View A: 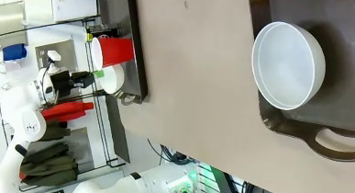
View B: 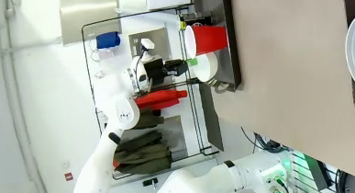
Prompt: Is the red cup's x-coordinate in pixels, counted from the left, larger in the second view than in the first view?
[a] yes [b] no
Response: [a] yes

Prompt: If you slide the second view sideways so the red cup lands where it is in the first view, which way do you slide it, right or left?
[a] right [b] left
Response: [b] left

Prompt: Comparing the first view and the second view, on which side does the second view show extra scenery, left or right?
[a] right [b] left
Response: [b] left

